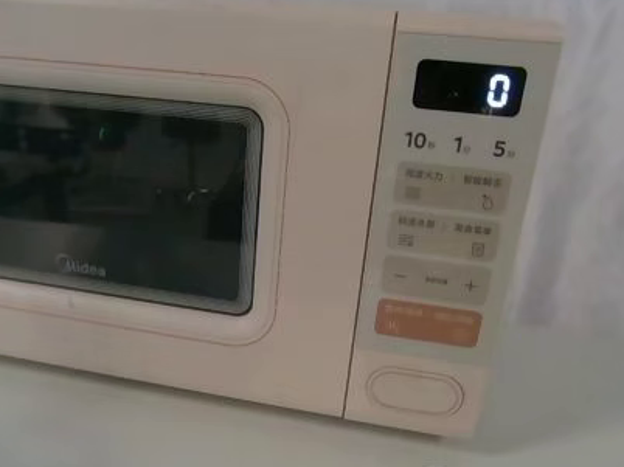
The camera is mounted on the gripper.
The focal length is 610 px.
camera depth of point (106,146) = 36 centimeters
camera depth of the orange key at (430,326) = 35 centimeters
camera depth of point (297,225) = 35 centimeters
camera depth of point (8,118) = 36 centimeters
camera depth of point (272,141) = 34 centimeters
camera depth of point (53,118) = 35 centimeters
